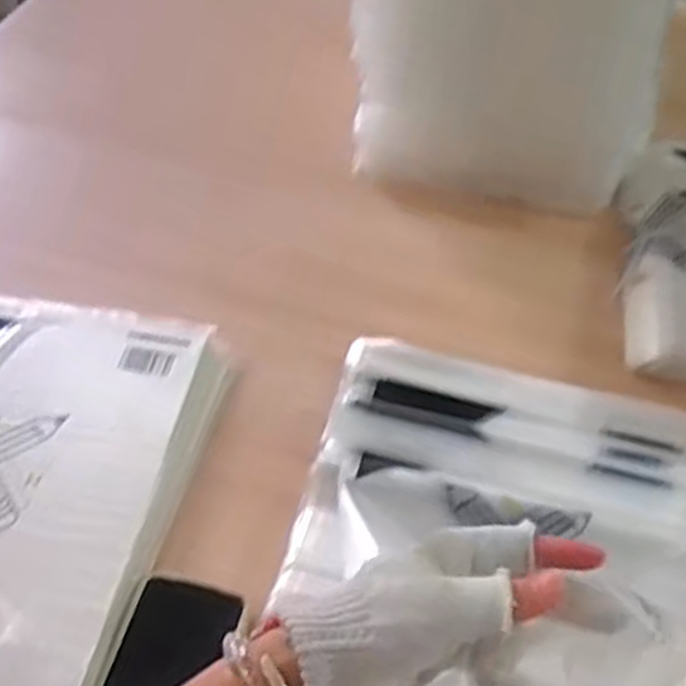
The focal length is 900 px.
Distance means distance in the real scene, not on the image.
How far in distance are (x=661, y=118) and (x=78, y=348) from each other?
0.710 metres

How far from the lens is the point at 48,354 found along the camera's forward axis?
2.531 ft

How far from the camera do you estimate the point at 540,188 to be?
0.946 meters

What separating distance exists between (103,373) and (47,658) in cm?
24.7

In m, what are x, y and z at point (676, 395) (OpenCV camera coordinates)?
(0.293, 0.046, 0.779)

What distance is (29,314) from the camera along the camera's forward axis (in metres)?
0.804

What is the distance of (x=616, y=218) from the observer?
3.022ft

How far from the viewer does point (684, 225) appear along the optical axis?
867 mm

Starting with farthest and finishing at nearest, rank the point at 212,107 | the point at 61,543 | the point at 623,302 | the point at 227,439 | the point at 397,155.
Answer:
the point at 212,107, the point at 397,155, the point at 623,302, the point at 227,439, the point at 61,543

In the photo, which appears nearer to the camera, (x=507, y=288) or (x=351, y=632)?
(x=351, y=632)

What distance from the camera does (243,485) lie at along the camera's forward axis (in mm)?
708

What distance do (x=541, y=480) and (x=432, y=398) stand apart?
0.392ft

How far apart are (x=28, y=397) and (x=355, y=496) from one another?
28.6cm

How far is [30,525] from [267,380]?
0.222 meters

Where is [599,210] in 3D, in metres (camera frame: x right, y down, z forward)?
(0.268, -0.137, 0.938)

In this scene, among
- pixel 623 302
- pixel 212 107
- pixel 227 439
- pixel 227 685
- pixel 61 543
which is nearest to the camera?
pixel 227 685

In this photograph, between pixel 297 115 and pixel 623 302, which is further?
pixel 297 115

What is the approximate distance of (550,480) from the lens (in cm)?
70.8

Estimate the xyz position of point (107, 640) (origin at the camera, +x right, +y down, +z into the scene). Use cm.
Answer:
(-16.2, 20.5, 61.3)

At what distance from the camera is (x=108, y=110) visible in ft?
4.154

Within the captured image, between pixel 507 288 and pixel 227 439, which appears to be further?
pixel 507 288

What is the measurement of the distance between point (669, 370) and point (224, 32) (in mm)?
937

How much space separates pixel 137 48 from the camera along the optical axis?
1323 mm
